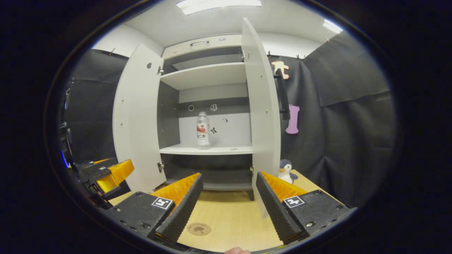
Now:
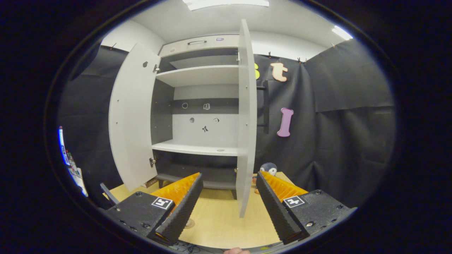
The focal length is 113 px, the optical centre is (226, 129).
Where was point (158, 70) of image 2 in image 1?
[162, 72]
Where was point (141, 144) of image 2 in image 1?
[148, 148]
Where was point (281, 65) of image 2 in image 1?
[282, 63]
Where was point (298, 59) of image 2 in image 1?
[297, 56]
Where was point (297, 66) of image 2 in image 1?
[297, 63]
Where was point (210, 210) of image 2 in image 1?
[226, 213]
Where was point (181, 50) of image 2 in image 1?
[184, 51]
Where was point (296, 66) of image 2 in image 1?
[296, 63]
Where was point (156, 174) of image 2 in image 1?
[166, 180]
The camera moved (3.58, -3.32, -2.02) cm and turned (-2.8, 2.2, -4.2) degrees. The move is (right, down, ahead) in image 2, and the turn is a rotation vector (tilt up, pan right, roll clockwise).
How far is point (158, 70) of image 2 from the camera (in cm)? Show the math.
Same point in image 1: (162, 72)
Lens distortion: too large to triangulate
Estimated depth ≈ 47.1 cm
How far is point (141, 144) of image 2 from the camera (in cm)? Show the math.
Same point in image 1: (148, 148)
Lens distortion: too large to triangulate
Estimated depth ≈ 44.3 cm
